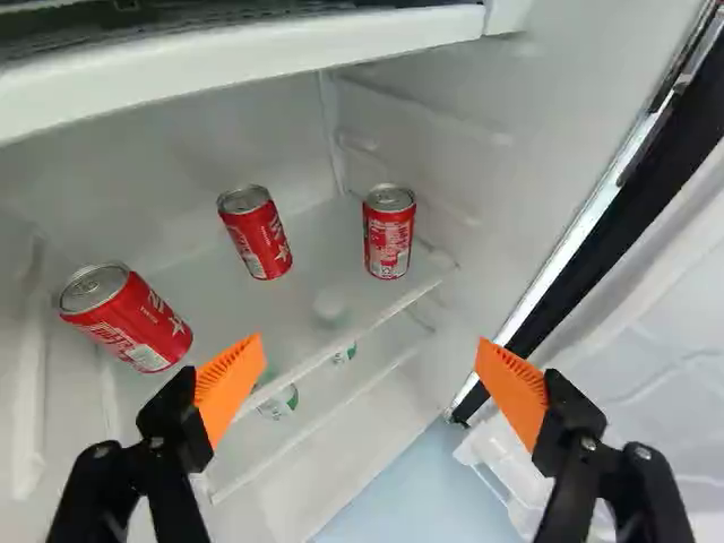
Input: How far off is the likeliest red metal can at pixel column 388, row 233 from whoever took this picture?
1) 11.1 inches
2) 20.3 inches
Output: 1
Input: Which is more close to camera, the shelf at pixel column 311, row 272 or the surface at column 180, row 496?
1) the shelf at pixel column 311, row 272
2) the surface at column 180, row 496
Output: 2
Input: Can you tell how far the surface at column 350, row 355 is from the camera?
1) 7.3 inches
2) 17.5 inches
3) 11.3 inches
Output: 2
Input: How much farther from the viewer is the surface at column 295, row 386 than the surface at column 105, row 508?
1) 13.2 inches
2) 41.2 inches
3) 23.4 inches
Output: 1
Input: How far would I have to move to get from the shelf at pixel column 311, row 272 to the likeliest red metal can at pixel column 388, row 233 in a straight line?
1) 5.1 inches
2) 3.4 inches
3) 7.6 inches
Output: 1
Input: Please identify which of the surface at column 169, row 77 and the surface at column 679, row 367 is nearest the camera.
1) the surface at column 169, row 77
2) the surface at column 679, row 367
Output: 1
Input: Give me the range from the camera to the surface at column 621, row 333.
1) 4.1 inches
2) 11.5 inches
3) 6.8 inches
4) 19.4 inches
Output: 3
